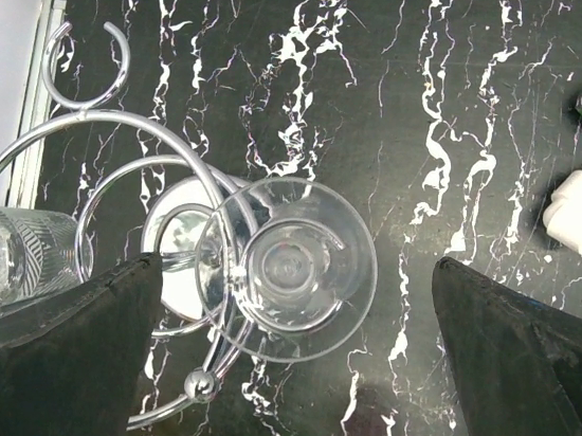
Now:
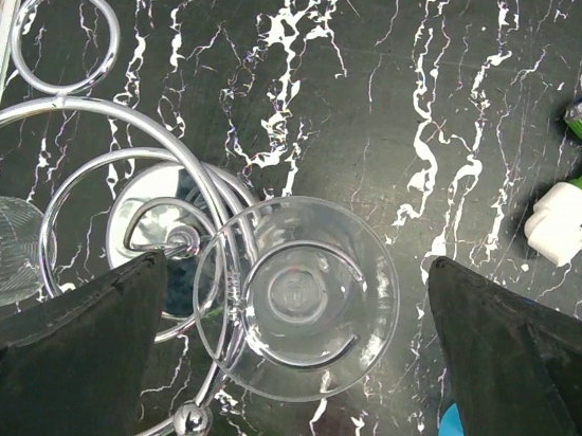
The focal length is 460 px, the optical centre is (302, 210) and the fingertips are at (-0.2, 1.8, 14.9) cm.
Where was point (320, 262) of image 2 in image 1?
[307, 237]
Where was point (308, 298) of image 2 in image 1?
[298, 271]
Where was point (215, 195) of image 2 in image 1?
[211, 182]
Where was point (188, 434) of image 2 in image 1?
[198, 396]
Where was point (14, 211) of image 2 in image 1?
[55, 221]
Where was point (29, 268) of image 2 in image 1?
[68, 272]
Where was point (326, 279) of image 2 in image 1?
[313, 253]
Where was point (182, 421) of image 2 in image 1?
[192, 387]
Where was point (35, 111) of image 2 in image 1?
[62, 126]
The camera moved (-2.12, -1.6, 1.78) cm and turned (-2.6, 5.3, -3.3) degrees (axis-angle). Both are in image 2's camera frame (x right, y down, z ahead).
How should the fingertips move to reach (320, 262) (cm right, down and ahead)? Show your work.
In image 1: (307, 237)
Lens distortion: small
With the camera's turn undone = (307, 237) rotated by (2.6, -5.3, 3.3) degrees = (263, 215)
Parallax in x = 263 - 320 = -57 px
Pixels from centre = 263 - 302 = -39 px
Depth = (focal length × move right - pixels from centre × move ahead) / parallax = (460 × (-2.12) - (-39) × 1.78) / (-57) = (-975.2 - (-69.42)) / (-57) = -905.78 / (-57) = 15.9 cm
Right of the camera = (x - centre x) × depth / focal length = (320 - 302) × 15.9 / 460 = 0.6 cm
Down from the camera = (y - centre y) × depth / focal length = (262 - 210) × 15.9 / 460 = 1.8 cm
From the fingertips = (right, down, depth) - fingertips = (0.6, 1.8, 15.9) - (-0.2, 1.8, 14.9) = (0.8, 0.0, 1.0) cm
Between the fingers? maybe
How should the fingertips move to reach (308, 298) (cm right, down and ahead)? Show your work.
In image 1: (298, 271)
Lens distortion: small
With the camera's turn undone = (298, 271) rotated by (2.6, -5.3, 3.3) degrees = (253, 249)
Parallax in x = 253 - 308 = -55 px
Pixels from centre = 253 - 302 = -49 px
Depth = (focal length × move right - pixels from centre × move ahead) / parallax = (460 × (-2.12) - (-49) × 1.78) / (-55) = (-975.2 - (-87.22)) / (-55) = -887.98 / (-55) = 16.1 cm
Right of the camera = (x - centre x) × depth / focal length = (308 - 302) × 16.1 / 460 = 0.2 cm
Down from the camera = (y - centre y) × depth / focal length = (298 - 210) × 16.1 / 460 = 3.1 cm
From the fingertips = (right, down, depth) - fingertips = (0.2, 3.1, 16.1) - (-0.2, 1.8, 14.9) = (0.4, 1.3, 1.2) cm
Between the fingers? maybe
